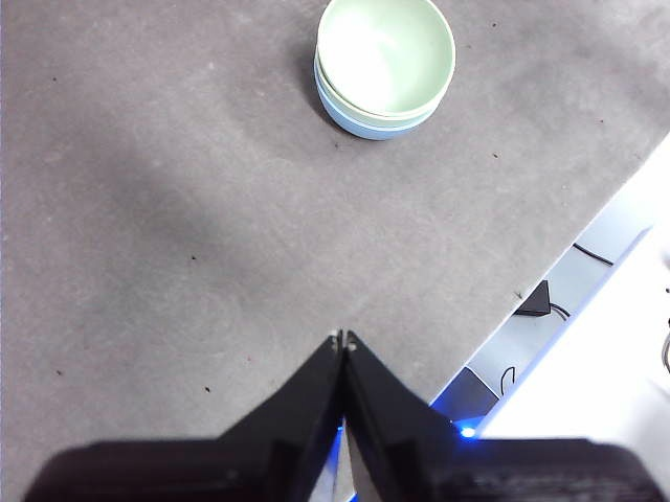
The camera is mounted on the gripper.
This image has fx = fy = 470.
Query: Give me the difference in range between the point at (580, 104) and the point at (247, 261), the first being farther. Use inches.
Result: 5.2 in
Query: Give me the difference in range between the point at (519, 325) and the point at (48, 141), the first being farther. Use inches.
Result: 34.3 in
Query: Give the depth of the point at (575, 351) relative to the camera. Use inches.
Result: 19.2 in
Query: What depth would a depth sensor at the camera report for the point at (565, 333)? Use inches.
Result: 19.5 in
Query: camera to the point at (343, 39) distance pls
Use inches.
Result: 20.9 in
